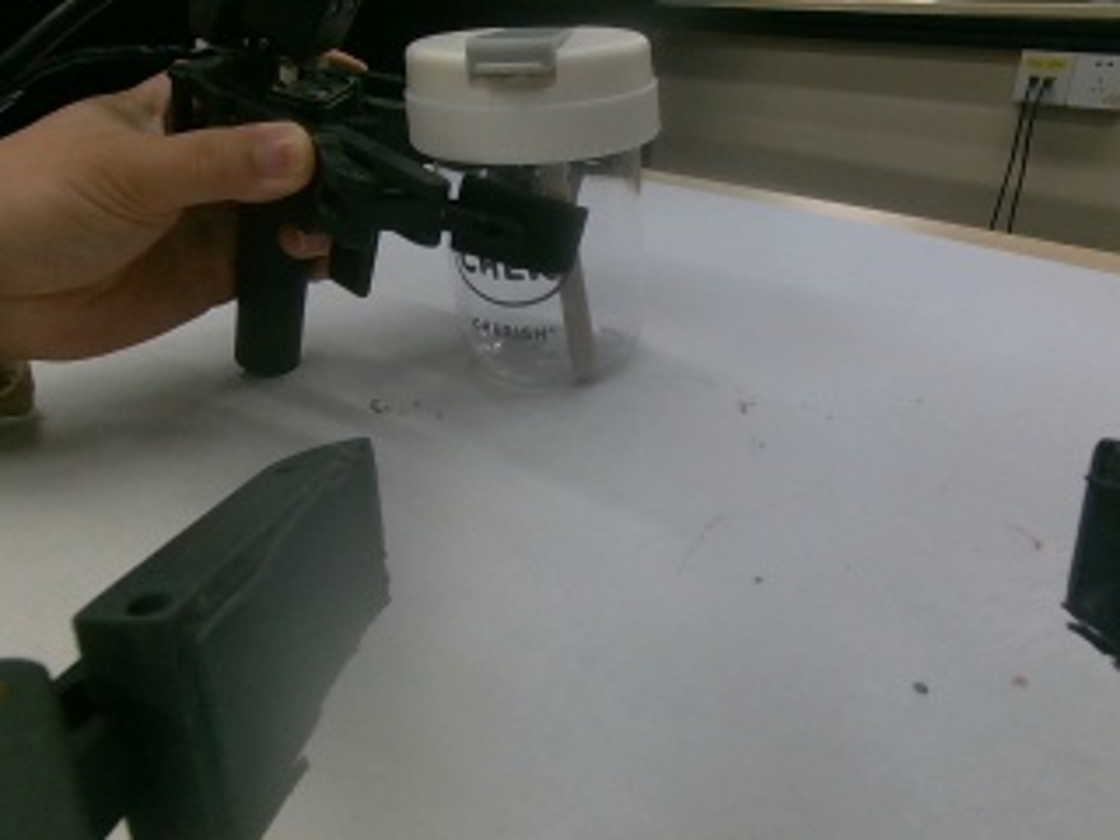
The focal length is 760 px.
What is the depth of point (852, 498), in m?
0.224
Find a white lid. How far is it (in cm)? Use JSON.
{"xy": [547, 99], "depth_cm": 22.4}
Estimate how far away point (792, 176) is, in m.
1.624
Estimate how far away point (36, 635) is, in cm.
18.0
